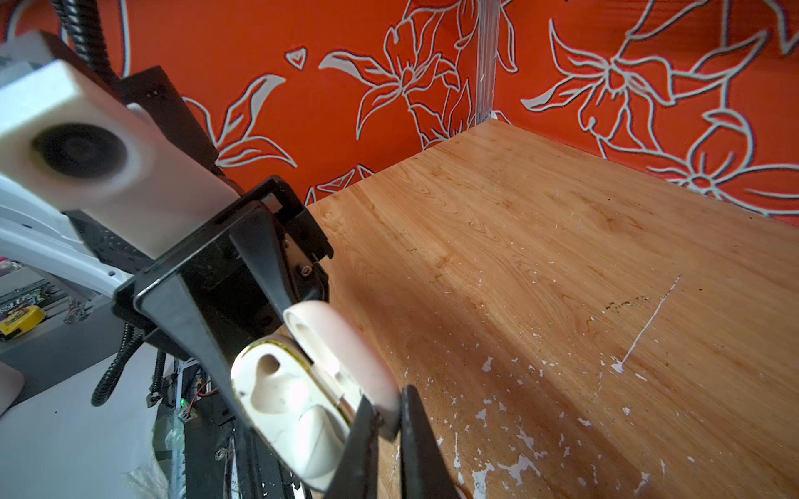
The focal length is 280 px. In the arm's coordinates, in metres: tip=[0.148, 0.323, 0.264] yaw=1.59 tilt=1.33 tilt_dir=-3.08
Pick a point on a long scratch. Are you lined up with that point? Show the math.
Long scratch: pixel (617, 366)
Going straight down, the gripper lands at: (387, 400)
Offset right in the image ≈ 0.217 m
Offset up in the image ≈ 0.110 m
Image right, in the arm's axes = (cos(yaw), sin(yaw)) = (cos(1.59), sin(1.59)) = (-0.019, 1.000)
Image up, in the arm's axes = (-sin(yaw), cos(yaw)) = (-1.000, -0.019)
Move = offset right × image right + offset up × image up = 0.217 × (-0.019, 1.000) + 0.110 × (-1.000, -0.019) = (-0.114, 0.215) m
Target = tip + move = (0.148, 0.323) + (-0.114, 0.215) = (0.034, 0.538) m
Length of the move = √((-0.114)² + 0.215²) = 0.243 m
Lined up (within 0.02 m)? 0.243 ≥ 0.02, so no
